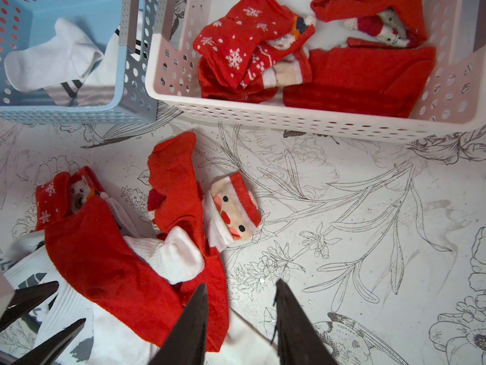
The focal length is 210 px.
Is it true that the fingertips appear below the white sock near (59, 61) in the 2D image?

yes

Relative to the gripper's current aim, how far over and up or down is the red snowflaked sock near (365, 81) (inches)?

5 to the right, 3 up

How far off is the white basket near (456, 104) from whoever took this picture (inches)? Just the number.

7

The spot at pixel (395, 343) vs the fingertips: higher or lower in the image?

lower

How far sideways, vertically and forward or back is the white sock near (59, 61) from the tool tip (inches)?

12 to the left, 4 up, 12 forward

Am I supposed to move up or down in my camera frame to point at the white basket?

up

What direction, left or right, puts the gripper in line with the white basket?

right

